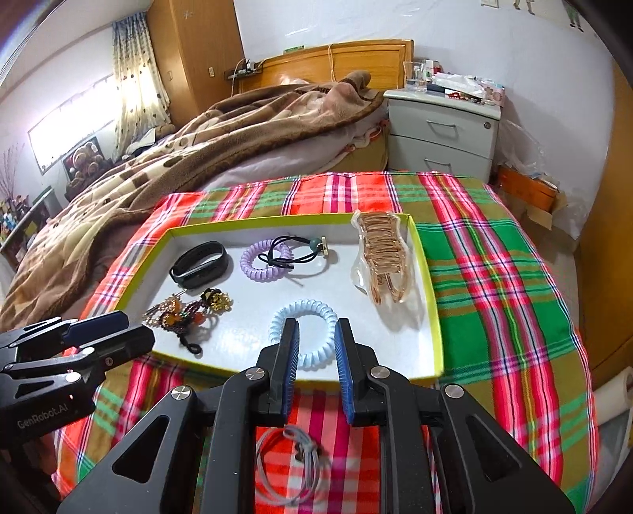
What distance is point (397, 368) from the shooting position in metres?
0.148

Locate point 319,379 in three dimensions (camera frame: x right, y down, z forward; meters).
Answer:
(0.003, 0.061, 0.121)

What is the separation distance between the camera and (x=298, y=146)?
0.572 meters

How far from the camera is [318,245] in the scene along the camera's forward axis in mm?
224

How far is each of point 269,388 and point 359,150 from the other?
2.662 ft

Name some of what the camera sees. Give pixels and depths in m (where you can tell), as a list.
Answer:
- beaded amber ornament (186, 312): 0.179 m
- purple coil tie (263, 260)
- grey elastic tie (289, 462)
- black wristband (199, 262)
- grey nightstand (443, 130): 0.616 m
- blue coil tie (305, 332)

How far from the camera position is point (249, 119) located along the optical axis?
34.80 inches

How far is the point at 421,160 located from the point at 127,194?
102.9 centimetres

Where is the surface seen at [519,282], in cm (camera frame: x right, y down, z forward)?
(19.4, 1.6, 17.0)

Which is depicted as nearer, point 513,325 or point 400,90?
point 513,325

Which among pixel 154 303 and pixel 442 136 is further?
pixel 442 136

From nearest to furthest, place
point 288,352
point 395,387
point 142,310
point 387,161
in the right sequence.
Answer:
point 395,387 → point 288,352 → point 142,310 → point 387,161

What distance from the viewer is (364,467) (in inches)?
4.17

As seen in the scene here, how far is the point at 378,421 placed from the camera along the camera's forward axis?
0.065 meters

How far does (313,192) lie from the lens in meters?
0.313

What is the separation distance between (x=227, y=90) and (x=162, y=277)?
6.527 feet

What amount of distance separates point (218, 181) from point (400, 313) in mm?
484

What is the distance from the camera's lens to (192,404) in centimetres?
6.1
